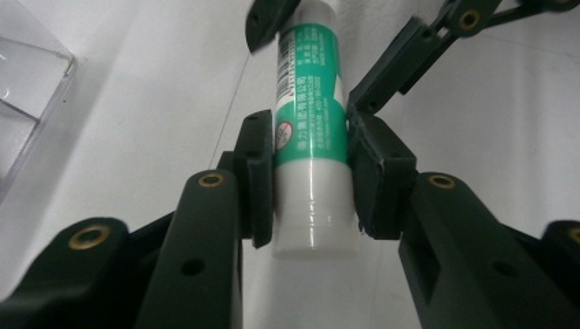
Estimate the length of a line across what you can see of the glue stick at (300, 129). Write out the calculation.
Actual size ≈ 2.0 cm
Endpoints: (275, 129), (345, 129)
Apparent size = 345 − 275 = 70 px
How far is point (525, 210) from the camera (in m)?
0.150
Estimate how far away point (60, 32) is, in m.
0.171
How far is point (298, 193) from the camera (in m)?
0.077
